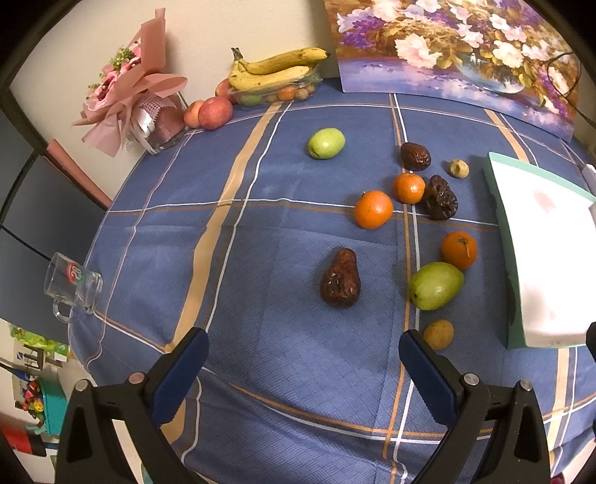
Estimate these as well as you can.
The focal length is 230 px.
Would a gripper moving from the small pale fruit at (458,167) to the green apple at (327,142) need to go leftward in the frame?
yes
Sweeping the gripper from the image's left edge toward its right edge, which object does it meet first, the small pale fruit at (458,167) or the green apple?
the green apple
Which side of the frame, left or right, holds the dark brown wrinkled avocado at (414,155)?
right
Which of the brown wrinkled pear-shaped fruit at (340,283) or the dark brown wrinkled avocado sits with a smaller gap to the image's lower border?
the brown wrinkled pear-shaped fruit
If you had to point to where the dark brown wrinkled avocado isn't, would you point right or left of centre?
left
